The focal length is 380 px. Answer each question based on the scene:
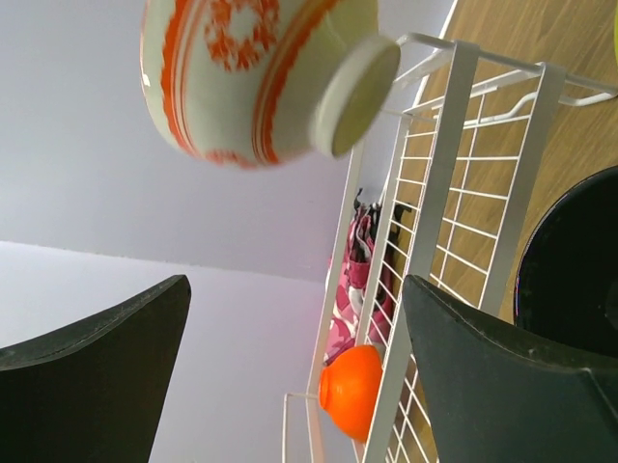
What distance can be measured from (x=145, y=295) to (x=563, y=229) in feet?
0.625

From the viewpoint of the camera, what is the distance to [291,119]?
13.0 centimetres

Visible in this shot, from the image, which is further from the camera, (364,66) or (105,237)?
(105,237)

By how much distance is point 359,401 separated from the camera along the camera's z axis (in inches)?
16.28

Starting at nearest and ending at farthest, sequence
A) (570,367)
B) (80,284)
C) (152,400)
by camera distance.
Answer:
(570,367)
(152,400)
(80,284)

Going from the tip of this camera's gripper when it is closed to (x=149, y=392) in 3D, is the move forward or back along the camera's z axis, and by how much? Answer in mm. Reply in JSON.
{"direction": "back", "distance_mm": 36}

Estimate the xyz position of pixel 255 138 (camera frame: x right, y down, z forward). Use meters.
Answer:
(-0.020, -0.035, 0.135)

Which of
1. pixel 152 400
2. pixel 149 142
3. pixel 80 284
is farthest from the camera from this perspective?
pixel 80 284

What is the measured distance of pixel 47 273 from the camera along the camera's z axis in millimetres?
752

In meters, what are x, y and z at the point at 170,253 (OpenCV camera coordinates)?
(-0.309, 0.038, 0.827)

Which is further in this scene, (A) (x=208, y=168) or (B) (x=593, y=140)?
(A) (x=208, y=168)

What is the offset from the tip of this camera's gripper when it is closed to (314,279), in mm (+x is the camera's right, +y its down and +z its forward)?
(13, 81, 728)

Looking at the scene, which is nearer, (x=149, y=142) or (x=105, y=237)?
(x=149, y=142)

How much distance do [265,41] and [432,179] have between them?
5.37 inches

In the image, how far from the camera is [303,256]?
0.833m

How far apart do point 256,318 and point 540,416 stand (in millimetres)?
742

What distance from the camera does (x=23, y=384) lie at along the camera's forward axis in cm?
6.5

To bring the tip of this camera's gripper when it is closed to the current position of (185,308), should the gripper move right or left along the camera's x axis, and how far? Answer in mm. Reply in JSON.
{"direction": "left", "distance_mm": 42}

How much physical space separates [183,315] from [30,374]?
79 mm

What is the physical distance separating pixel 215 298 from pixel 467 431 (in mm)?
748

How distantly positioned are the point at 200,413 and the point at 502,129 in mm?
589

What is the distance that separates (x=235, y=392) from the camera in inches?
25.51

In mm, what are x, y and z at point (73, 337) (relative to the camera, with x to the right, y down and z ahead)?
(-55, 23, 87)

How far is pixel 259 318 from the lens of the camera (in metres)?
0.775

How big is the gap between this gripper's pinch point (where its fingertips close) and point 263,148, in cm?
5.3

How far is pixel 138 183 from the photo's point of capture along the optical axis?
714 mm

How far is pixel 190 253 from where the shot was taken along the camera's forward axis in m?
0.828
